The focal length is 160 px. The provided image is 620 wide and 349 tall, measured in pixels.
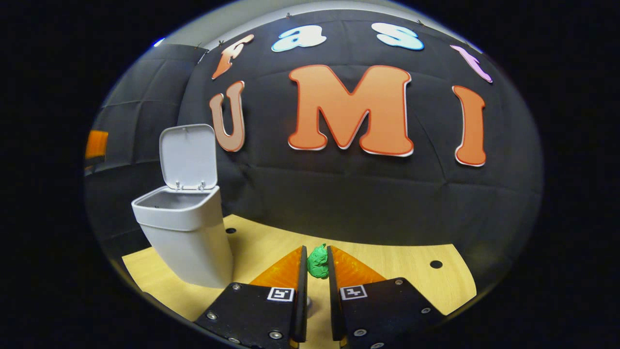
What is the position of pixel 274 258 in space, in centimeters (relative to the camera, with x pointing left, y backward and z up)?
(12.1, -43.6, -29.8)

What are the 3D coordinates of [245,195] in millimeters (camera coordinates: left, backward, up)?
(286, -623, -82)

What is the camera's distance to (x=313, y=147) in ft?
1.42

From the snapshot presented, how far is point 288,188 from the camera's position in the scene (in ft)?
1.71

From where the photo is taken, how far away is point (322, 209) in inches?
19.88

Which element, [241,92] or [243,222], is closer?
[241,92]

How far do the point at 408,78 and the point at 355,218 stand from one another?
20.78 inches

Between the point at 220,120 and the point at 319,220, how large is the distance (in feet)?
2.02

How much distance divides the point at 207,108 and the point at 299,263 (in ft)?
2.70

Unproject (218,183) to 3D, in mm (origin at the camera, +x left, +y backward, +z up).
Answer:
(463, -674, -26)

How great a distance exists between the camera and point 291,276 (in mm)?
84

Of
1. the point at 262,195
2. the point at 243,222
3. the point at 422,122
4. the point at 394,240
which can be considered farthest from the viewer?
the point at 243,222

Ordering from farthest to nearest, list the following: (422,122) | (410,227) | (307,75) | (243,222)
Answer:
(243,222) → (410,227) → (307,75) → (422,122)

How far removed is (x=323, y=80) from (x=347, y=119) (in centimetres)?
15.6

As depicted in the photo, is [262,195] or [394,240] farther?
[262,195]

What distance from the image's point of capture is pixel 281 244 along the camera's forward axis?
20.41 inches

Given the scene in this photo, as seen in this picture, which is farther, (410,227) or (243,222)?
(243,222)

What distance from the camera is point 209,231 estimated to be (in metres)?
0.25

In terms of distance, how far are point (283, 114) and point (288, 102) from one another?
49 millimetres

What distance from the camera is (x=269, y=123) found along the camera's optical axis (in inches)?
18.17

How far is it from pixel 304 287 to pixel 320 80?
0.50m

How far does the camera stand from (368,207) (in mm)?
448

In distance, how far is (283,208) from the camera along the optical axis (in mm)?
567
